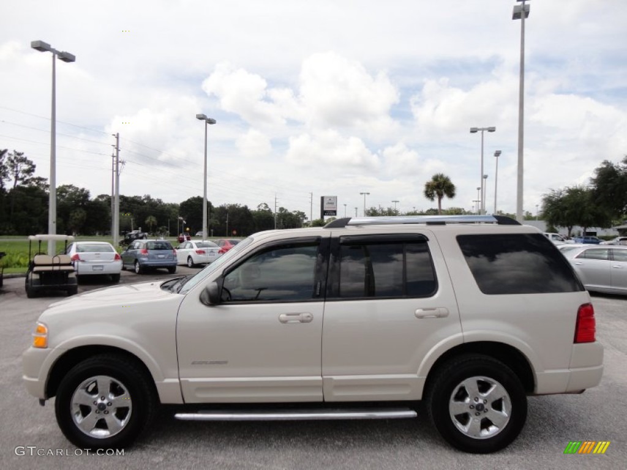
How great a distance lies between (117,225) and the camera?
4012 centimetres

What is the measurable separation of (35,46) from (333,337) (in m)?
21.4

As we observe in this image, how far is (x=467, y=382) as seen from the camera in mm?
3689

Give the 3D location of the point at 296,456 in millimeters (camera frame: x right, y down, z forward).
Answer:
(-136, 1725, 3639)

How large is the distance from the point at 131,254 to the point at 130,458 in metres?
18.4

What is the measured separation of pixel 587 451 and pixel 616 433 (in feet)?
1.79

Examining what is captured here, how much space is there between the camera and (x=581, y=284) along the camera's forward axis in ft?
13.0

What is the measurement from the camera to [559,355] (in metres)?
3.78

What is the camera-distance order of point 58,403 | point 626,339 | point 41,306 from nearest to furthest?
point 58,403, point 626,339, point 41,306

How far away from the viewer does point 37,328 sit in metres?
3.86

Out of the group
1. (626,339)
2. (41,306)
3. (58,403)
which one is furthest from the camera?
(41,306)

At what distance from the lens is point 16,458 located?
11.9 feet

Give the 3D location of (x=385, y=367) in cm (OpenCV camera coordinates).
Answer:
(57, 106, 372)

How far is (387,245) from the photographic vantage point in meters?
3.96

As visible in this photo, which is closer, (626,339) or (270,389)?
(270,389)

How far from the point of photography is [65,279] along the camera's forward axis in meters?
12.9

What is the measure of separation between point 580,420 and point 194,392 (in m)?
3.55

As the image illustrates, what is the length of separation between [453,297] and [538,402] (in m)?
2.05

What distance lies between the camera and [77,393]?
3668 mm

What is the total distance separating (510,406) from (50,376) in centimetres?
370

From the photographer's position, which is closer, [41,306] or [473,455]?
[473,455]

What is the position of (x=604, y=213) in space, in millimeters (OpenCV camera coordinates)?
(30311, -2204, 48719)
